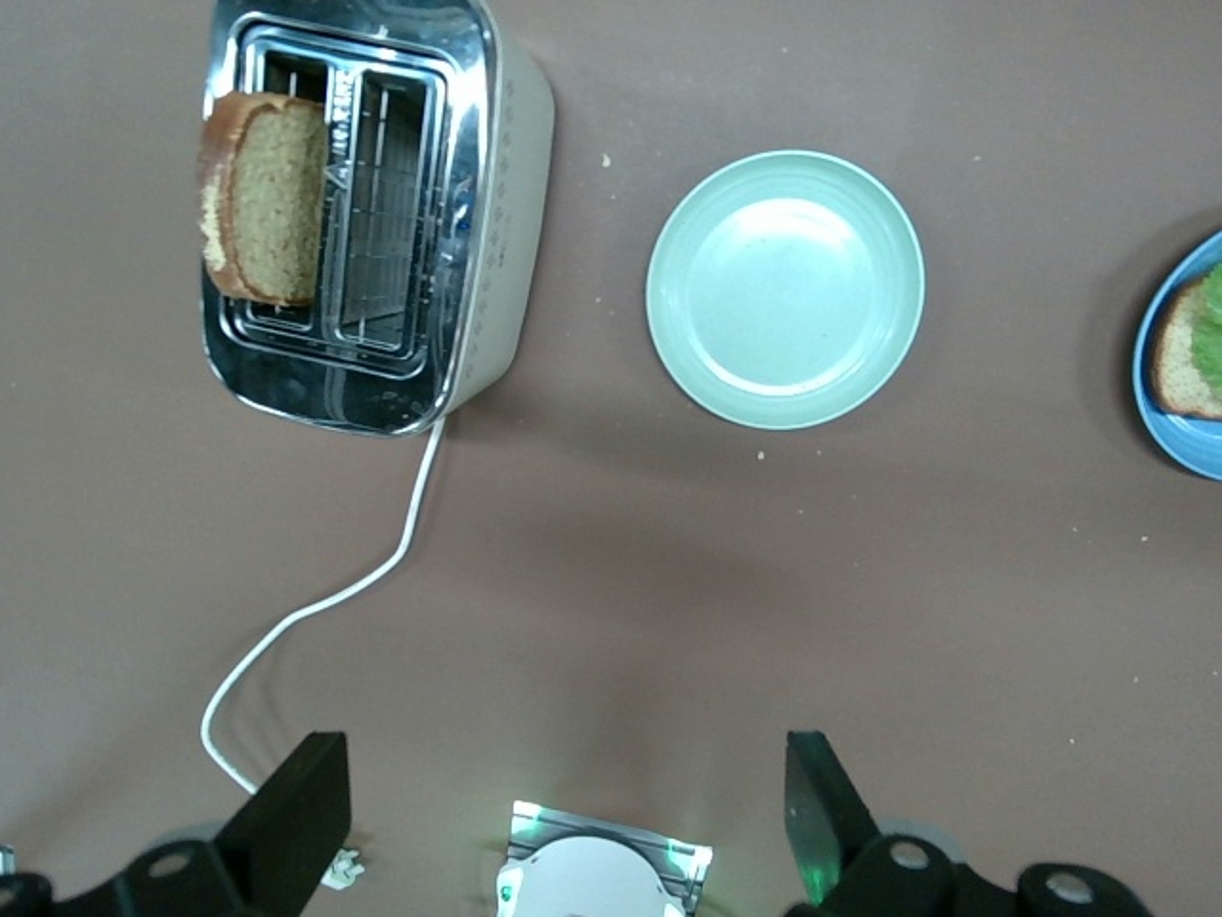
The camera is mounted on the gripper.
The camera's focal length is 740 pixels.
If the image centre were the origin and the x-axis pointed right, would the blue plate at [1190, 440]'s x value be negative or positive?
Positive.
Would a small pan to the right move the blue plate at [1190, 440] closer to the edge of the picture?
No.
